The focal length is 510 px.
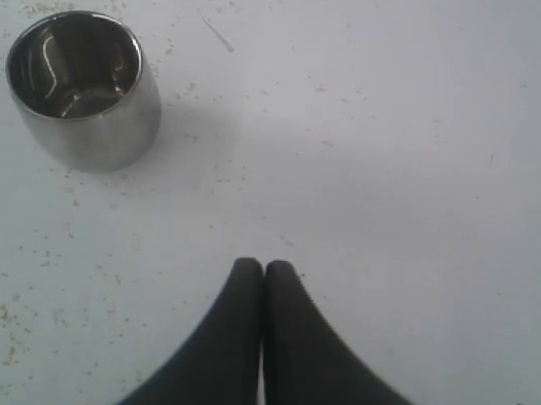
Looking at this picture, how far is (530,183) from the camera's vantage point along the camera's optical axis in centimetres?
34.8

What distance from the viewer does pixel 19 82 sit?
27.0 cm

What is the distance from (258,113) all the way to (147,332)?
0.163 metres

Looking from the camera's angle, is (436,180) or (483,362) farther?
(436,180)

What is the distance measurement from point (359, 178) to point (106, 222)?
0.167 m

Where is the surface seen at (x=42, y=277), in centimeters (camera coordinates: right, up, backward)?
(-13.4, -4.4, -30.4)

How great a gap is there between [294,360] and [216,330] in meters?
0.016

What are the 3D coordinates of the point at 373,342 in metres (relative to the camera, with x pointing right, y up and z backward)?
(0.060, -0.082, -0.301)

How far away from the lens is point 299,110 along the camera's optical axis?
0.361 meters

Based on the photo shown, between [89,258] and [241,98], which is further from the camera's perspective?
[241,98]

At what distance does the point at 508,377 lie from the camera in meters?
0.299

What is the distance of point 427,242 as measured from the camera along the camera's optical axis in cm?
32.8

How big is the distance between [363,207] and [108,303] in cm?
16.9

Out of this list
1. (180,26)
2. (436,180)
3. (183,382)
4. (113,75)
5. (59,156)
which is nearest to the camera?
(183,382)

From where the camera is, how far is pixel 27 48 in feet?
0.908

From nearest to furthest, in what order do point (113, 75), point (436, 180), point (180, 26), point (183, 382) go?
point (183, 382) → point (113, 75) → point (436, 180) → point (180, 26)

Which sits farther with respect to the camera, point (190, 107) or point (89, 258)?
point (190, 107)

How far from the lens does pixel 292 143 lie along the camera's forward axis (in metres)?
0.350

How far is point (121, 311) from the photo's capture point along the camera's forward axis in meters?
0.299

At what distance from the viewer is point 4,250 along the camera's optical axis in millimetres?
309

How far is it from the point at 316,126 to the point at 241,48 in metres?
0.086

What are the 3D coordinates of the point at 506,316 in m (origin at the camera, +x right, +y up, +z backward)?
(0.143, -0.069, -0.312)

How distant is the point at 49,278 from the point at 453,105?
11.64 inches
